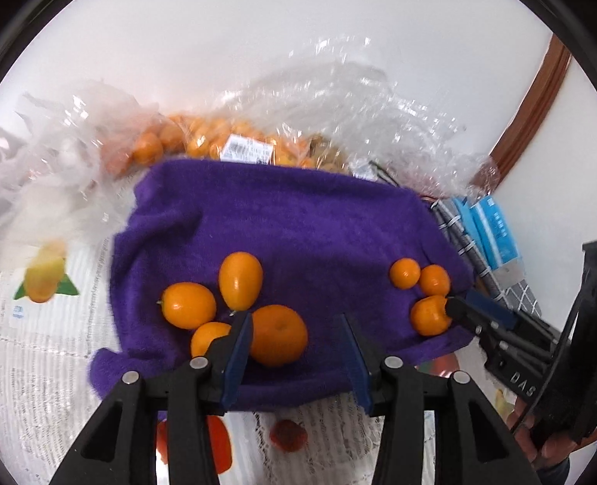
- What's the z-distance of pixel (321, 86) from the camera? No need to be exact.
- About 12 in.
- Hey, which is nearer the camera, pixel (225, 110) or pixel (94, 280)?
- Pixel (94, 280).
- In this picture, how far from the camera is pixel (294, 459)? No need to be exact.
- About 4 in.
- Is pixel (172, 357) or pixel (212, 137) the nearer one?
- Pixel (172, 357).
- Check whether the distance from the camera to pixel (364, 267) is below 18 in.
- Yes.
- Distance between pixel (212, 137) and pixel (321, 86) please
No need to be exact.
- About 7 in.
- need distance pixel (172, 357) to pixel (225, 110)
No need to be exact.
- About 12 in.
